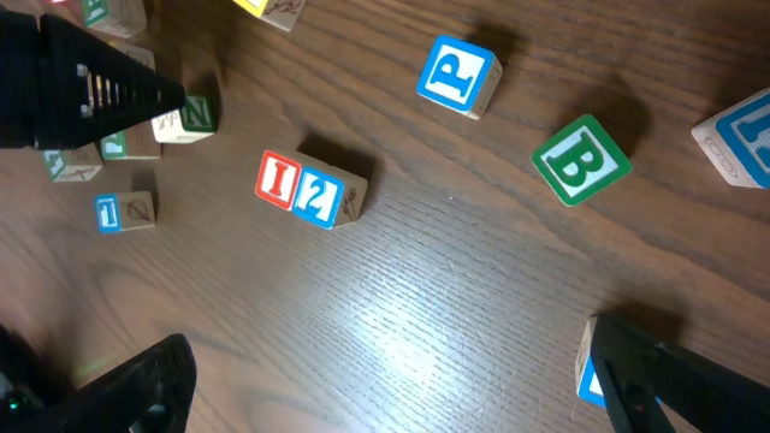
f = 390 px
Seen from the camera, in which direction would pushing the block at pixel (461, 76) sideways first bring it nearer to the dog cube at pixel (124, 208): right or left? left
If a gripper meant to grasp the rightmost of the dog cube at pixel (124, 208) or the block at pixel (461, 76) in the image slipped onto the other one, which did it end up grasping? the dog cube
